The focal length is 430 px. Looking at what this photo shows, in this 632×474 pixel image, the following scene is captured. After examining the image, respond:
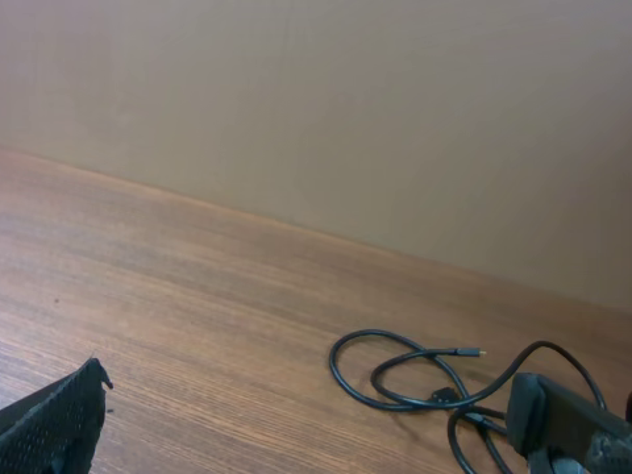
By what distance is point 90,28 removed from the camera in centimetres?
61.6

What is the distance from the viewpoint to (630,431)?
68 millimetres

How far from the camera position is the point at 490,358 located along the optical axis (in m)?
0.44

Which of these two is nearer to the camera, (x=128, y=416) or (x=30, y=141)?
(x=128, y=416)

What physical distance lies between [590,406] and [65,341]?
379 millimetres

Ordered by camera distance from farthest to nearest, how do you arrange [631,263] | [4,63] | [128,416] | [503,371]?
[4,63] > [631,263] > [503,371] > [128,416]

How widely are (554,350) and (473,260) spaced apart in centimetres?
18.0

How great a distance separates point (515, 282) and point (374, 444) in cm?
39.6

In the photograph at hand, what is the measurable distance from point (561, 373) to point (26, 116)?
2.767ft

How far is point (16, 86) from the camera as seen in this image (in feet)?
2.22

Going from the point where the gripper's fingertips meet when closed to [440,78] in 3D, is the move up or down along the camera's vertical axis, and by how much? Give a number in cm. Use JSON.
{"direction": "up", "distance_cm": 23.6}

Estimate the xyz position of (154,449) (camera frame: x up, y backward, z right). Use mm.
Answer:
(-141, -280, -107)

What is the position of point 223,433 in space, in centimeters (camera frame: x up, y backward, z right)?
(-13.9, -30.0, -6.5)

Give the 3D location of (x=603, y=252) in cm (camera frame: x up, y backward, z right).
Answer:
(-2.0, -57.7, 39.0)

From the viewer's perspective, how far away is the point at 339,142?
599 millimetres

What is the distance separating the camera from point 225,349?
37.7 cm

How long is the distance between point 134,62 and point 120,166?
166 mm

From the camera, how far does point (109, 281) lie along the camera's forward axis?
0.44m

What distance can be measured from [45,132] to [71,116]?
6.3 centimetres

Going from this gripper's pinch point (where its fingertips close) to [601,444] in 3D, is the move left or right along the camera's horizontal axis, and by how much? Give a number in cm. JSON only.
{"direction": "right", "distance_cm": 4.7}

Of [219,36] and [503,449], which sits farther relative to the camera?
[219,36]

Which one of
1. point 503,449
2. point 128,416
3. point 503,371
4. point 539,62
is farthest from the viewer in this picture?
point 539,62

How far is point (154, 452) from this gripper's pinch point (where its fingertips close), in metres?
0.24

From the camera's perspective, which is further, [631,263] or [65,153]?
[65,153]

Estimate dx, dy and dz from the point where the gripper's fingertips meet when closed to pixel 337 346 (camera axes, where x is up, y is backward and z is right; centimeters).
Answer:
(-6.9, -31.0, 2.1)

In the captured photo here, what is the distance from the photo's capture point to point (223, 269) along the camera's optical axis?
1.638 ft

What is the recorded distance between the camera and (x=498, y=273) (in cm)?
61.9
